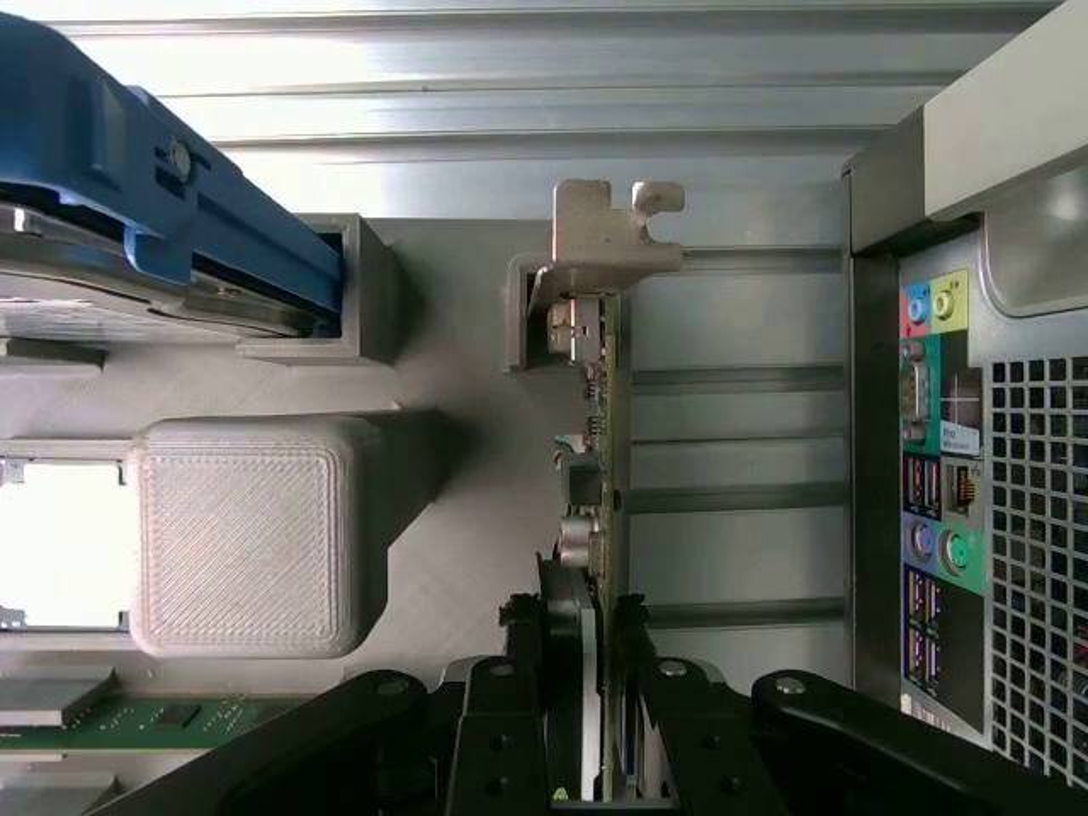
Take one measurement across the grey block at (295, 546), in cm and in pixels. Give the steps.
Real span ≈ 2.9 cm
Edge pixels: (292, 415), (299, 658)
Span in pixels = √((299 − 292)² + (658 − 415)²) = 243 px
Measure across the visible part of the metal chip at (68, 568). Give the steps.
Real span ≈ 5.1 cm
Edge pixels: (68, 463), (68, 628)
Span in pixels = 628 − 463 = 165 px
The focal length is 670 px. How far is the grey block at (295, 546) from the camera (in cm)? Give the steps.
Depth = focal length × real span ÷ span in pixels = 670 × 2.9 ÷ 243 = 8.0 cm
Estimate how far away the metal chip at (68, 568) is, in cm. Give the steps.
Depth = focal length × real span ÷ span in pixels = 670 × 5.1 ÷ 165 = 20.7 cm
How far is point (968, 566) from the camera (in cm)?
17.8
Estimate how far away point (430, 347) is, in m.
0.218
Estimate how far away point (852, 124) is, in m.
0.222
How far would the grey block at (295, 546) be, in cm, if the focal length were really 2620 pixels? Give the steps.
Depth = focal length × real span ÷ span in pixels = 2620 × 2.9 ÷ 243 = 31.3 cm
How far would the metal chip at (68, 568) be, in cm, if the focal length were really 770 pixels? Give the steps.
Depth = focal length × real span ÷ span in pixels = 770 × 5.1 ÷ 165 = 23.8 cm
